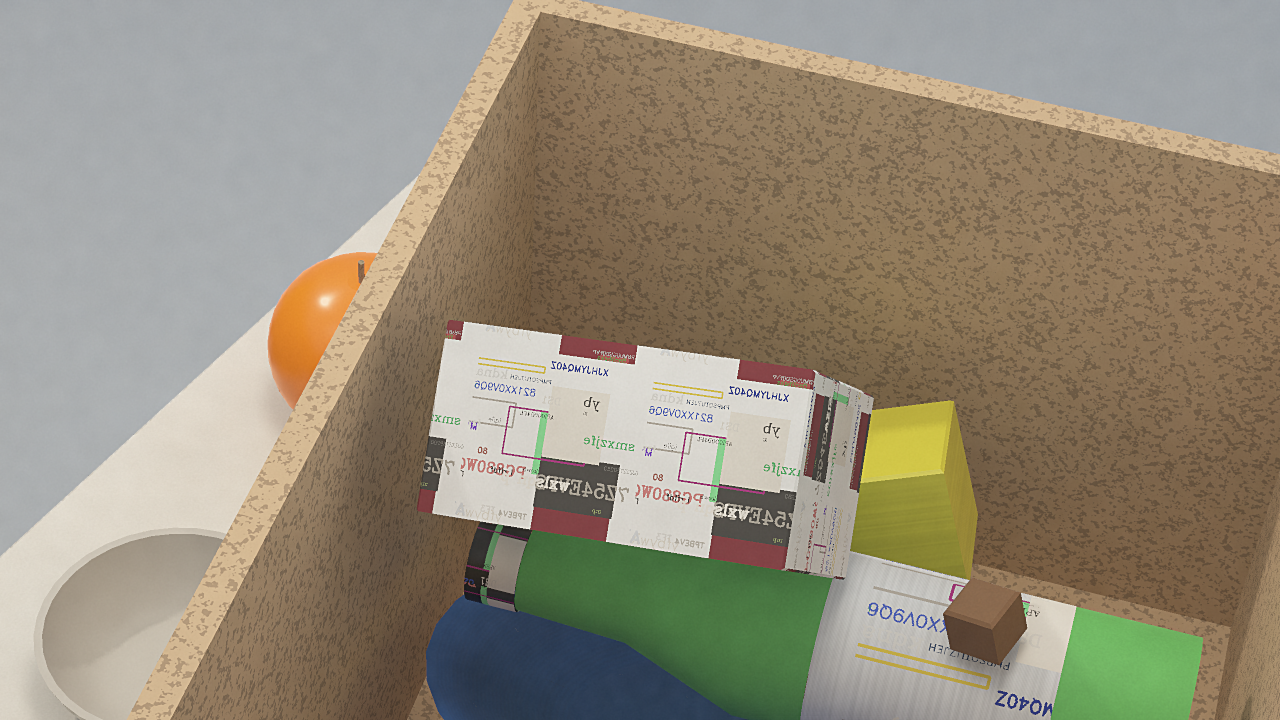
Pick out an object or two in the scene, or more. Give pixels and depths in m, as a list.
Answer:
- cube (985,621): 0.833 m
- box (647,448): 0.809 m

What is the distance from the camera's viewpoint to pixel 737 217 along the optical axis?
3.212 feet

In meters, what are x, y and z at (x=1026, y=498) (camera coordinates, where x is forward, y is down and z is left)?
(1.033, 0.051, -0.143)

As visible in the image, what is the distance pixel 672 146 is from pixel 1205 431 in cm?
21.4

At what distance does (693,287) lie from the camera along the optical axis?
1.01 m

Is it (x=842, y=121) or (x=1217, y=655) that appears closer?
(x=842, y=121)

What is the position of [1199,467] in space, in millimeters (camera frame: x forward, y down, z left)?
(997, 39, -201)

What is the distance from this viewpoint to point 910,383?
1.01 meters

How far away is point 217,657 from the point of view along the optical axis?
0.75m

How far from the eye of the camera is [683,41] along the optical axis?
3.064ft

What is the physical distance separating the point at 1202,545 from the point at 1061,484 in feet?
0.19

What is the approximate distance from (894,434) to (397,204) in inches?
12.59

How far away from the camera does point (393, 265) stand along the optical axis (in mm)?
848

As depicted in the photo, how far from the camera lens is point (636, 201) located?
0.99 metres

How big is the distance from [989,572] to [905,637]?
0.693ft

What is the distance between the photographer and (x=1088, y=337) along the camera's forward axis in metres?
0.97

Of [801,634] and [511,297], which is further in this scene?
[511,297]

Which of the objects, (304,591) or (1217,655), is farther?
(1217,655)
